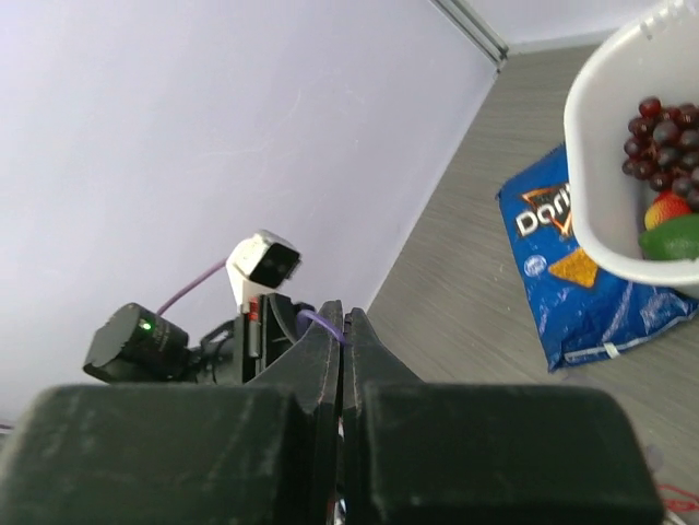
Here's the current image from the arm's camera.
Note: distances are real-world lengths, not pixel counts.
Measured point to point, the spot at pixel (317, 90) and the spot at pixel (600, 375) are 609 millimetres apart.
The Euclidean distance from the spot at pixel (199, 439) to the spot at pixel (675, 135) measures 521 millimetres.
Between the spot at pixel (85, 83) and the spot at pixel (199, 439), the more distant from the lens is the spot at pixel (85, 83).
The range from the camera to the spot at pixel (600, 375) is 463 millimetres.
